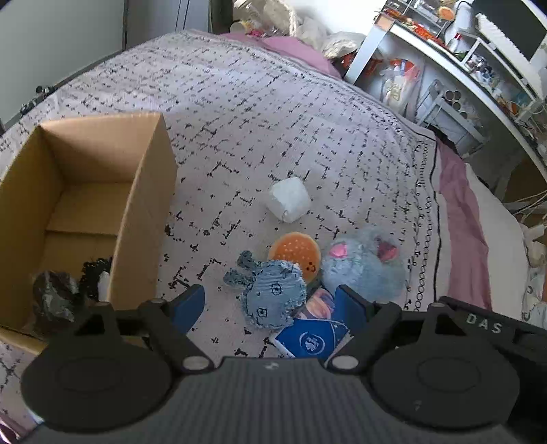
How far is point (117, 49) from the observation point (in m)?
1.069

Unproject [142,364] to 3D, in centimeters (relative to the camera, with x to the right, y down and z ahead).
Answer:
(-3.4, 3.6, 5.4)

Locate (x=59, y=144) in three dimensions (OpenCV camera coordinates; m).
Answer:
(-0.214, -0.084, 0.181)

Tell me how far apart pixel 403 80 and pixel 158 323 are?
38.38 inches

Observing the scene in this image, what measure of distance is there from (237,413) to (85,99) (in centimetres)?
47.1

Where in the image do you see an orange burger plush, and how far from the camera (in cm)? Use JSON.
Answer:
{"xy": [293, 251], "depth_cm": 22.3}

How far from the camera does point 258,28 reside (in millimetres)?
660

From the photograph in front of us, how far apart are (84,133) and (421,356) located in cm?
27.9

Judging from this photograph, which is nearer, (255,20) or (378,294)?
(378,294)

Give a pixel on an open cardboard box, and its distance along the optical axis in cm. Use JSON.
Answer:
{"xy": [147, 204], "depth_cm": 16.3}

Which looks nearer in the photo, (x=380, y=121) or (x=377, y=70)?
(x=380, y=121)

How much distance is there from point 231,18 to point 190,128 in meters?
0.616

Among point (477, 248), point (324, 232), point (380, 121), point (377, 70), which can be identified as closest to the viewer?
point (324, 232)

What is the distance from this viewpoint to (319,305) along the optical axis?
0.697 feet

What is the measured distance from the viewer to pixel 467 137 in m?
0.766

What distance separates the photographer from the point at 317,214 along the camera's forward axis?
0.937ft

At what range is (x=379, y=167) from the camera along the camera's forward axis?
0.377 meters

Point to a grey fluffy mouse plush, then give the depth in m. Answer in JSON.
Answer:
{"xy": [362, 270], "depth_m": 0.200}

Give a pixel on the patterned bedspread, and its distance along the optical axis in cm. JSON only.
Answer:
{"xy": [274, 119], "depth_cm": 36.6}

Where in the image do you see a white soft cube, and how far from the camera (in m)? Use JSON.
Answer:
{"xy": [289, 199], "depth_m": 0.251}

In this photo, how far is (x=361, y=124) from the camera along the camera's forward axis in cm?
43.1

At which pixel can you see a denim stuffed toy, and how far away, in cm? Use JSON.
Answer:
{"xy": [270, 293], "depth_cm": 19.3}

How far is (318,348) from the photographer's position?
19.3 centimetres
